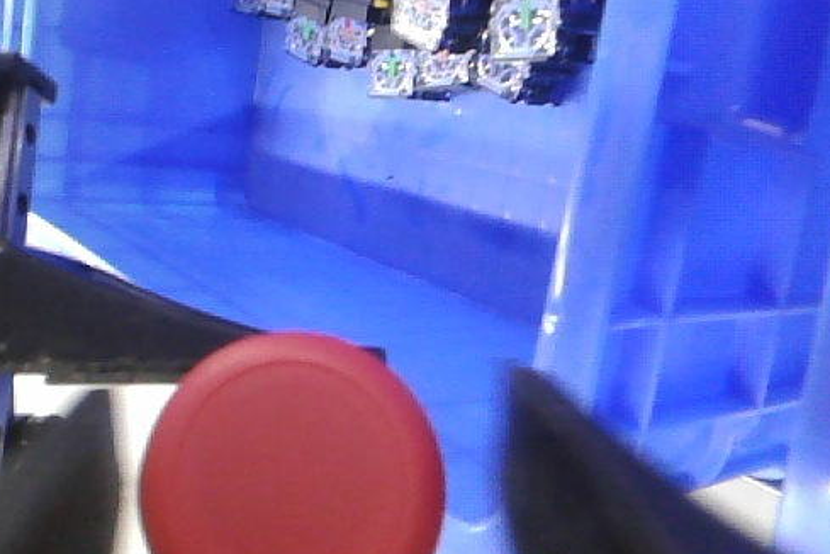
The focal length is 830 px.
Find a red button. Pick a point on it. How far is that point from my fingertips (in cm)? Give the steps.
Where the fingertips would meet: at (314, 441), depth ≈ 11.7 cm
Red button: at (292, 485), depth ≈ 10.1 cm
Forward = object depth - fingertip depth = 10.1 - 11.7 = -1.6 cm
Right of the fingertips ≈ -0.3 cm
Down from the fingertips ≈ 0.1 cm
Straight-line distance = √(forward² + right² + down²) = √((-1.6)² + (-0.3)² + 0.1²) = 1.6 cm
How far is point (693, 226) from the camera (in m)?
0.181
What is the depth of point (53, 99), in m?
0.186
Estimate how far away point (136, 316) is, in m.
0.143
